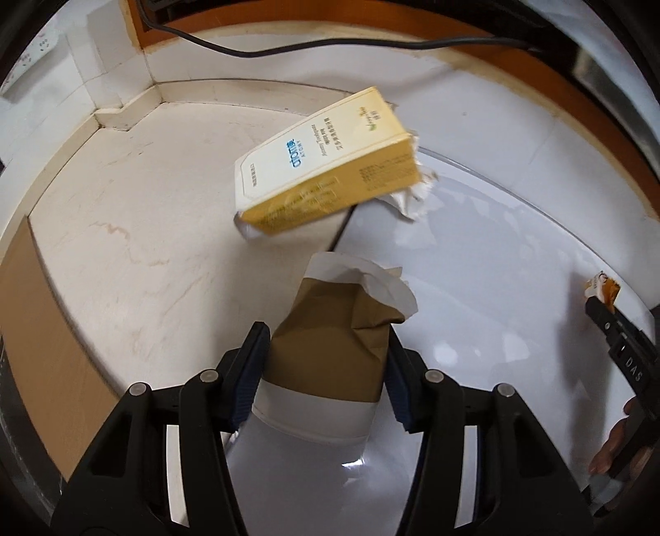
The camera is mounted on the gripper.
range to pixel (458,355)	0.15 meters
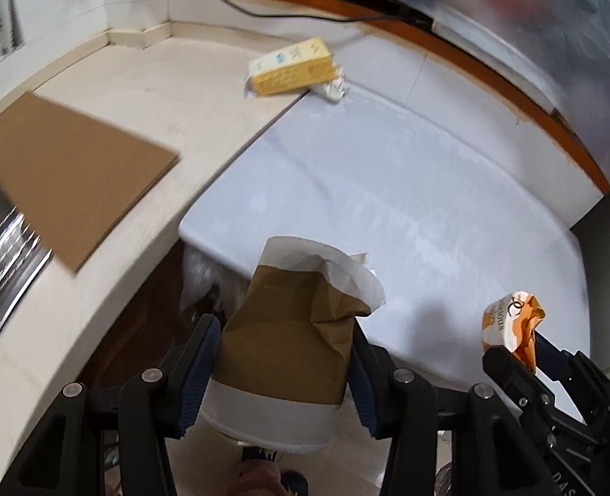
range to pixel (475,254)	0.31 meters
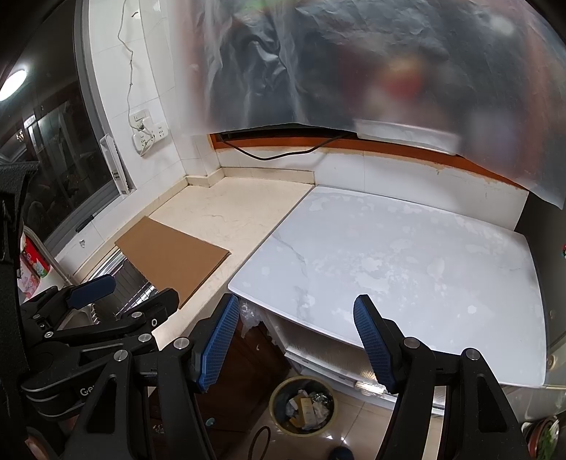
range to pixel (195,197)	0.87 meters
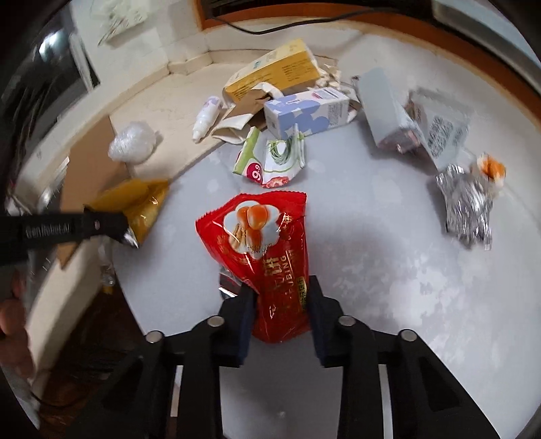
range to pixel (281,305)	0.11 meters
